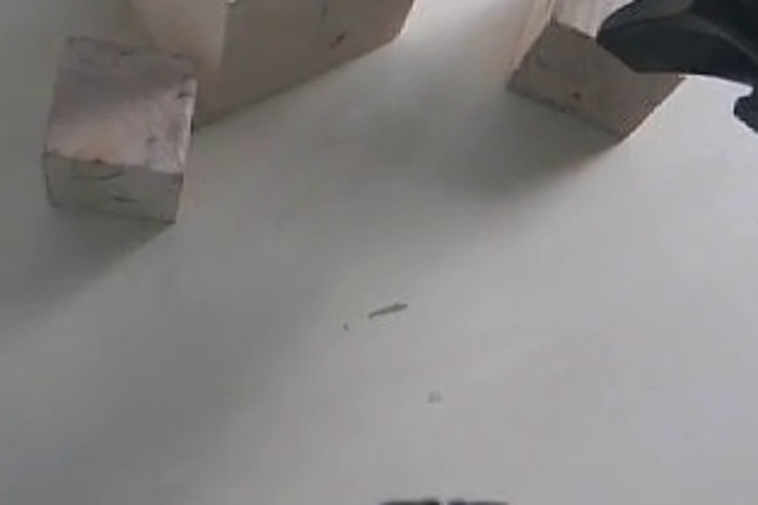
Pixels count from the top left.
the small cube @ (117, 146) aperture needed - 3.9 centimeters
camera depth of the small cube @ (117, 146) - 34.1 centimeters
